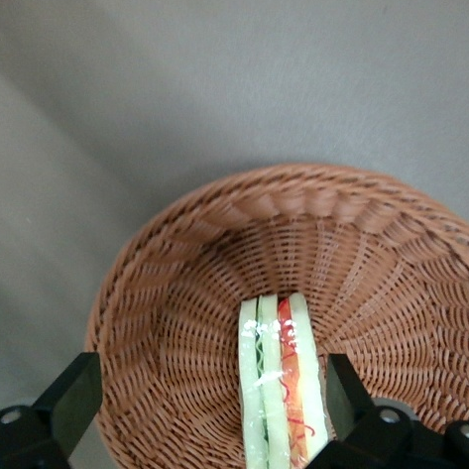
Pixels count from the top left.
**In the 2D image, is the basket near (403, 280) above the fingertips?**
Yes.

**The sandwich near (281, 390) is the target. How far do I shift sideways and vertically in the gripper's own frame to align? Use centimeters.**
The gripper should go 3.4 cm right and 5.4 cm down.

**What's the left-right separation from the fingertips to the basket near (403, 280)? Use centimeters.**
Probably 12.7 cm right.

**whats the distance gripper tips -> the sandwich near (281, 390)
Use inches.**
The sandwich near (281, 390) is 3.6 in away.

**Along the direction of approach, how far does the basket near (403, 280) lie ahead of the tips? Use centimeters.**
The basket near (403, 280) is 11.6 cm ahead.

